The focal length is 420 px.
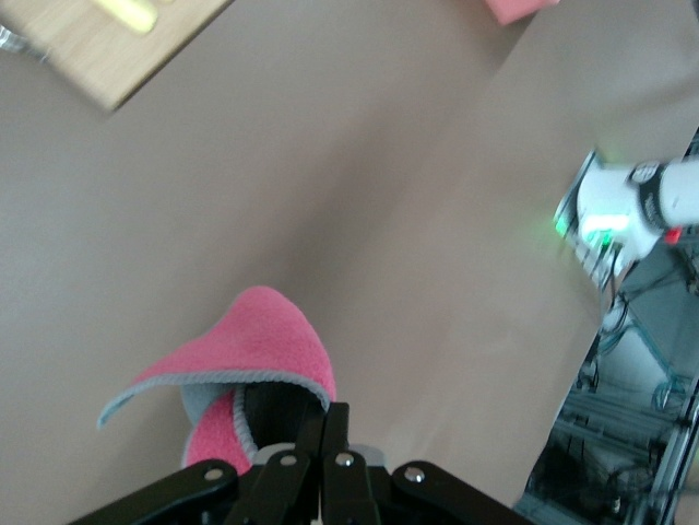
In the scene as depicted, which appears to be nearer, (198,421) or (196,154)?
(198,421)

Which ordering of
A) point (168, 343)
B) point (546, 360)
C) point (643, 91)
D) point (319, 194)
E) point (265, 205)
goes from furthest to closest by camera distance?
point (643, 91) → point (546, 360) → point (319, 194) → point (265, 205) → point (168, 343)

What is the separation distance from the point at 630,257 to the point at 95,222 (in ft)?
3.31

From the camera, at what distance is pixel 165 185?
0.47 meters

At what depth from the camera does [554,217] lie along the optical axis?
815 millimetres

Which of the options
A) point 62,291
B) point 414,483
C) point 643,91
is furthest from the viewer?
point 643,91

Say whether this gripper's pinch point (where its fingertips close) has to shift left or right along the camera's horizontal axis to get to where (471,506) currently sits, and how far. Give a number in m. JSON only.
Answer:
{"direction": "right", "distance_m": 0.037}

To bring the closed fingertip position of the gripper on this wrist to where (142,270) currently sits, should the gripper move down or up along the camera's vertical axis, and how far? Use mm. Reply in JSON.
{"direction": "up", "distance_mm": 58}

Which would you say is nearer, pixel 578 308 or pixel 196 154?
pixel 196 154

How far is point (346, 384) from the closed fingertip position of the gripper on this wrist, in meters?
0.44

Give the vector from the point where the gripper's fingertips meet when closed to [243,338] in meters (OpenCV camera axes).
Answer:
(-0.036, -0.032, 0.013)

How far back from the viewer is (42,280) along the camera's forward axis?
16.49 inches

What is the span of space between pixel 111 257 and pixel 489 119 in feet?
2.02

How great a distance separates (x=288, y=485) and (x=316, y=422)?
0.04 m

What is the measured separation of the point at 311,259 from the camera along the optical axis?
563mm

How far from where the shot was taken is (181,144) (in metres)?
0.48

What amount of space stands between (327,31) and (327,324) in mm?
396

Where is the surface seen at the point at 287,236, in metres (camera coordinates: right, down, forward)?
(-0.084, -0.039, 0.546)

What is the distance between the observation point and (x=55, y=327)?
425 mm

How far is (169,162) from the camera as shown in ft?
1.56

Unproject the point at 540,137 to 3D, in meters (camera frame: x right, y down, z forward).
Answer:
(0.352, -0.244, 0.791)

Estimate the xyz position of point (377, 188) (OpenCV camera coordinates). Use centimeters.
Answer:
(3.5, -11.3, 61.3)

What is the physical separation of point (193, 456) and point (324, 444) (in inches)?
2.33

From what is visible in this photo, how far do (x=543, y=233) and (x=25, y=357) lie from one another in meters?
0.80

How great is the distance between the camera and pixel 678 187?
781 millimetres

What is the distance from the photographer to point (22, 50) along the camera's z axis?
40.9 cm

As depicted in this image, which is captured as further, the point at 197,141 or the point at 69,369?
the point at 197,141
